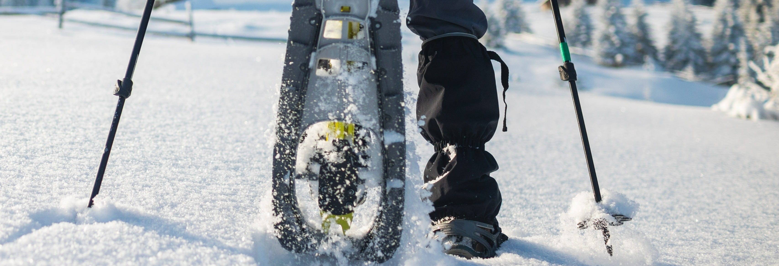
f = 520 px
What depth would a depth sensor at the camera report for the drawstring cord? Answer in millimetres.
1069 mm.
